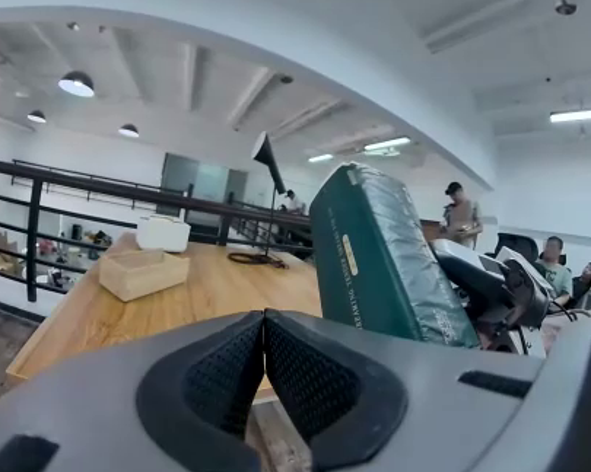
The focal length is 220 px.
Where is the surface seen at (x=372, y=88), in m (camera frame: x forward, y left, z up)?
(1.746, -0.763, 1.329)

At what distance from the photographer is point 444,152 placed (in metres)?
2.540

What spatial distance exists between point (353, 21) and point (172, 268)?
2545 millimetres

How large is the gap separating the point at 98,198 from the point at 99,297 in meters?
6.898

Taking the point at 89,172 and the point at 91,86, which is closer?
the point at 91,86

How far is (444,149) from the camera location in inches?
96.92

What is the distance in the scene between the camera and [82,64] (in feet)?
8.561

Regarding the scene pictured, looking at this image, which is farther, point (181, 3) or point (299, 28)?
point (299, 28)

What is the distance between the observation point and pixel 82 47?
211.9 centimetres

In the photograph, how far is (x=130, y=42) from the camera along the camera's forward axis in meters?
2.456

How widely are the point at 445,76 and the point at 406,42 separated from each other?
903mm

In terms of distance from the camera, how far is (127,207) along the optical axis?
529.0 cm

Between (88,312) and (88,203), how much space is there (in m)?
7.045

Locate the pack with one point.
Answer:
[374, 257]

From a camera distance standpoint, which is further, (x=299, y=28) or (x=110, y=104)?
(x=110, y=104)

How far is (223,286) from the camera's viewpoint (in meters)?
0.725

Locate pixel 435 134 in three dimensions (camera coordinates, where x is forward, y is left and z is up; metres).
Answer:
(2.307, -1.717, 1.139)

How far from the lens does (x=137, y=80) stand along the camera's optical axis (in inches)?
145.40
